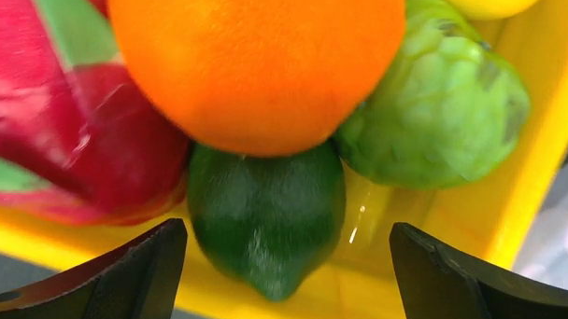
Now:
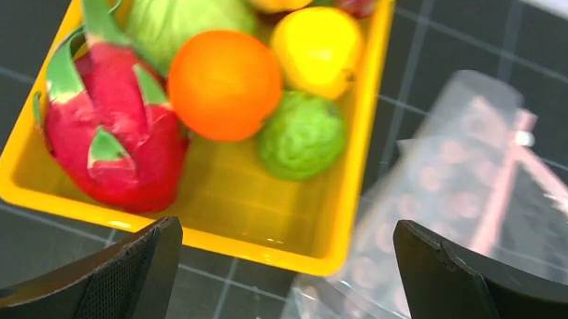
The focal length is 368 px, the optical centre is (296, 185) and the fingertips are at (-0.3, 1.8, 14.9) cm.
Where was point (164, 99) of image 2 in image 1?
[114, 50]
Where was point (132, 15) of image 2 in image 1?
out of view
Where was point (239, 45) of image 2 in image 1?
out of view
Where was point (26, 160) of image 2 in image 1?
out of view
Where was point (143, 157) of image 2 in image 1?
[89, 178]
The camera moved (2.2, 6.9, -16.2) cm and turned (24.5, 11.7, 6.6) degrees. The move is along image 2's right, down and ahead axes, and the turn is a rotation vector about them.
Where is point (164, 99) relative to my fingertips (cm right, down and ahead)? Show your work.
Same point in image 1: (114, 50)
Lens distortion: small
With the camera's turn undone = (114, 50) rotated by (-24.5, -11.7, -6.6) degrees = (14, 234)
Shift in x = 14 - 164 = -150 px
Pixels from centre = 14 - 296 = -282 px
Depth = (focal length * move right - pixels from centre * move ahead) / shift = (368 * 2.2 - (-282) * (-16.2)) / (-150) = (809.6 - 4568.4) / (-150) = -3758.8 / (-150) = 25.1 cm
Right of the camera = (x - centre x) * depth / focal length = (164 - 296) * 25.1 / 368 = -9.0 cm
Down from the camera = (y - centre y) * depth / focal length = (99 - 185) * 25.1 / 368 = -5.9 cm
Offset = (right, down, depth) - fingertips = (-9.0, -5.9, 25.1) - (-0.3, 1.8, 14.9) = (-8.7, -7.7, 10.2) cm
Between the fingers? no
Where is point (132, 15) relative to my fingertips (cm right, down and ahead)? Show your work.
Same point in image 1: out of view, so can't triangulate
Depth by eye ≈ 27.0 cm
Right of the camera ≈ -12.2 cm
Down from the camera ≈ -12.7 cm
Offset = (right, down, depth) - fingertips = (-12.2, -12.7, 27.0) - (-0.3, 1.8, 14.9) = (-11.9, -14.5, 12.1) cm
Between the fingers? no
